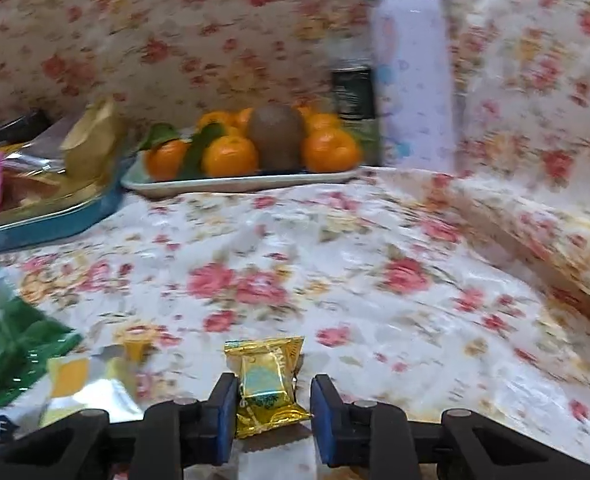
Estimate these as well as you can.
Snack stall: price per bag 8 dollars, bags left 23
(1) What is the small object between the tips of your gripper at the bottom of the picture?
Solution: It is a small item in a shiny wrapper, which looks like a candy.
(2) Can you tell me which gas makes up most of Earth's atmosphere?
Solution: Nitrogen makes up most of Earth's atmosphere.
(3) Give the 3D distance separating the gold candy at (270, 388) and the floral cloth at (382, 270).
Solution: About 11.9 cm.
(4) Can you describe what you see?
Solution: I see my dark gripper at a small wrapped item on a floral cloth, with more wrapped items to the left and a plate of fruit further back.
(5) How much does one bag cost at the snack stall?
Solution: One bag costs 8 dollars.
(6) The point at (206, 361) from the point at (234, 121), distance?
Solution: About 27.0 cm.
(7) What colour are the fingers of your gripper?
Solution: My gripper fingers are black.
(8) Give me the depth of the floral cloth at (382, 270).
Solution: About 23.3 cm.
